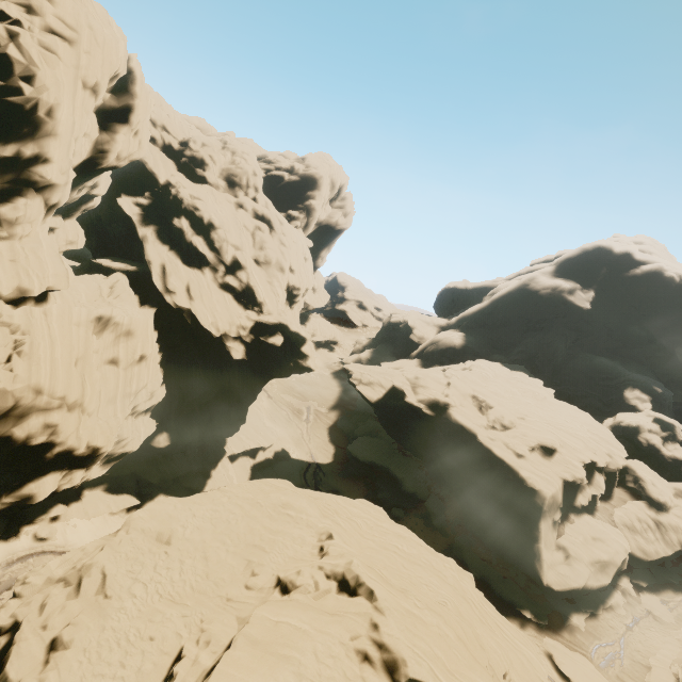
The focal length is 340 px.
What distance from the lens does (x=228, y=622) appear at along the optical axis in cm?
1576

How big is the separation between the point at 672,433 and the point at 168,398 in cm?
6701

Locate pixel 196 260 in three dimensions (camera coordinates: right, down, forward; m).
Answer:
(-17.88, -9.96, 42.22)

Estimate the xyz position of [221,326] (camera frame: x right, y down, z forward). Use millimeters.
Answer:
(-13810, -1657, 39281)

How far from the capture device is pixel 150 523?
21.4 metres

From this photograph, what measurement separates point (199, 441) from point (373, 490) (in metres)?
25.8

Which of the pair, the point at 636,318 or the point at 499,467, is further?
the point at 636,318

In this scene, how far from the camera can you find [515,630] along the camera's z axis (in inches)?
977

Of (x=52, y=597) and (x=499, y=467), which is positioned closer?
(x=52, y=597)

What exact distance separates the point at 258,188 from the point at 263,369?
29516 millimetres

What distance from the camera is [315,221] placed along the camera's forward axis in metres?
69.9

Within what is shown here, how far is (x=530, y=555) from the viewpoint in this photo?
33312mm

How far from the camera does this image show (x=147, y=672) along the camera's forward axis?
13.9 meters

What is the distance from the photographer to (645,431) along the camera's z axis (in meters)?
47.5

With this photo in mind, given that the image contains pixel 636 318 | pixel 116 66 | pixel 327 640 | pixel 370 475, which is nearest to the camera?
pixel 327 640

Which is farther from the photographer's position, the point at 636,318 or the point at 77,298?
the point at 636,318

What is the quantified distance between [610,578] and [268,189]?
72206 millimetres

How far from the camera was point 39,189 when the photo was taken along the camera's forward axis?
905 inches

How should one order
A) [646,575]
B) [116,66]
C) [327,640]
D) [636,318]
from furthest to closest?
[636,318] > [646,575] > [116,66] > [327,640]

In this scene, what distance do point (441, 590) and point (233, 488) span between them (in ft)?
51.2

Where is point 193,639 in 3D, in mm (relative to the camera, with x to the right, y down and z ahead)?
(-6540, 13244, 15109)

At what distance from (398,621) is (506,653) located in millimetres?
10697

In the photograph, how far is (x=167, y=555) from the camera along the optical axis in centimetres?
1955
